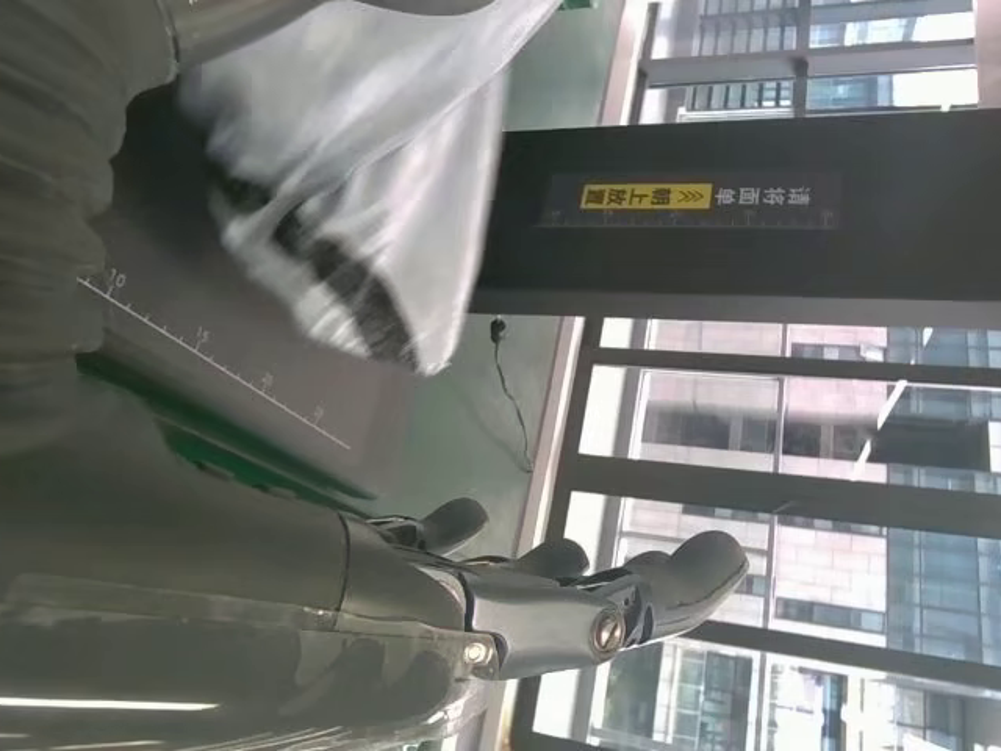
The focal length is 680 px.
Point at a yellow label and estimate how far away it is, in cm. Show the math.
Position in the image: (617, 196)
Opposite edges: (581, 197), (712, 197)
Size in the image = 712 - 581 = 131 px
Physical size: about 9.2 cm
Depth = focal length * physical size / size in the image = 680 * 9.2 / 131 = 47.8 cm
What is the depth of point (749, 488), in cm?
333.4
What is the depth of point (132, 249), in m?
0.277
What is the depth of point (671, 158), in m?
0.476
